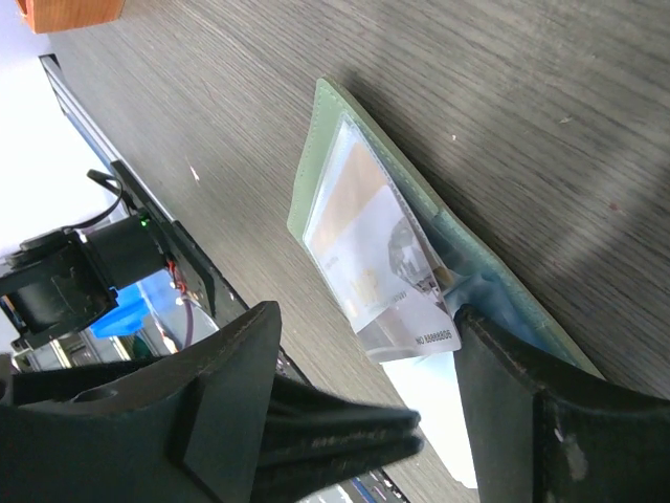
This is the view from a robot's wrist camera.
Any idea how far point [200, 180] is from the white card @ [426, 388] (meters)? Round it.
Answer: 0.22 meters
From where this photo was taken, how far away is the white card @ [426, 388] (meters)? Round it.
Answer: 0.18 meters
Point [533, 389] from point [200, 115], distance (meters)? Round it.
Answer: 0.24 meters
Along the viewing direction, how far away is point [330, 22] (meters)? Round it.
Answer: 0.14 meters
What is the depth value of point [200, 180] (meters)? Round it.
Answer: 0.32 meters
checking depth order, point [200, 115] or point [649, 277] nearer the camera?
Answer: point [649, 277]
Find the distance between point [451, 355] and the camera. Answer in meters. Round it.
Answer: 0.16 meters
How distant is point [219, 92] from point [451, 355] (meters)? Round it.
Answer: 0.17 meters
